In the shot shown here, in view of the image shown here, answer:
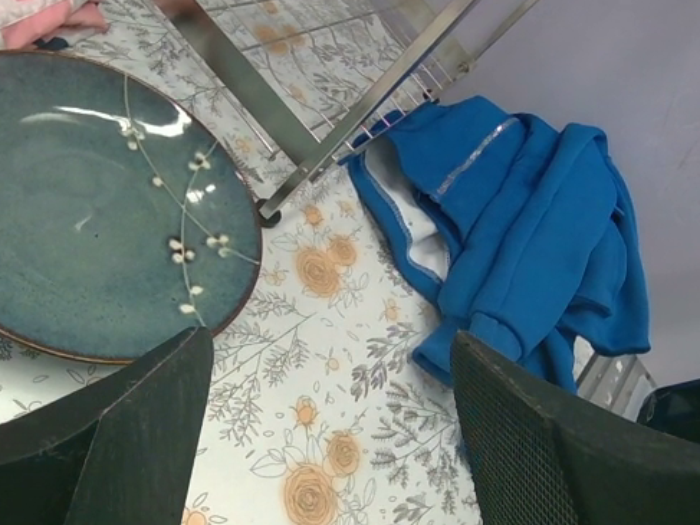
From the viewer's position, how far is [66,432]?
7.8 centimetres

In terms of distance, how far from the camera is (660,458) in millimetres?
67

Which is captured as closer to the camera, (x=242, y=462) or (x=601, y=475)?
(x=601, y=475)

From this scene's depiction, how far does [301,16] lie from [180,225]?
1.189 feet

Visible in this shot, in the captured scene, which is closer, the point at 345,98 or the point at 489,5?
the point at 345,98

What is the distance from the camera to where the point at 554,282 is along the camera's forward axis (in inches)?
19.91

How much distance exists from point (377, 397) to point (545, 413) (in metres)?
0.344

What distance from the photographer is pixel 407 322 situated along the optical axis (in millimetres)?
488

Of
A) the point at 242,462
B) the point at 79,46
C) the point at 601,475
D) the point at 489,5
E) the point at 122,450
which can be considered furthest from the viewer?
the point at 489,5

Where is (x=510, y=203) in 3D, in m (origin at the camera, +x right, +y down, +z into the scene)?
(0.158, -0.058, 0.560)

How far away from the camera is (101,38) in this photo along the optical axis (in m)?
0.421

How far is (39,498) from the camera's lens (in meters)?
0.063

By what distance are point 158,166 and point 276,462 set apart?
211 millimetres

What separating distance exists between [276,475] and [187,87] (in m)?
0.308

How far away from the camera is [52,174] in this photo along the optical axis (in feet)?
1.081

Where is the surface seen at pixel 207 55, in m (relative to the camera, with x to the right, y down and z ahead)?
(-0.102, -0.148, 0.402)

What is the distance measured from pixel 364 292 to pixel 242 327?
128mm

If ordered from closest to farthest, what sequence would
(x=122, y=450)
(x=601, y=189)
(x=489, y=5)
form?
(x=122, y=450)
(x=601, y=189)
(x=489, y=5)

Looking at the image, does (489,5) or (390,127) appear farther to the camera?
(489,5)

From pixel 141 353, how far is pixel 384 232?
0.920 feet

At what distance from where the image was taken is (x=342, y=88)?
24.08 inches

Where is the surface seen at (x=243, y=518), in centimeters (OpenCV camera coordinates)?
(-6.0, 14.4, 31.2)

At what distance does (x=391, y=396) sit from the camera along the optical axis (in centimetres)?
43.2
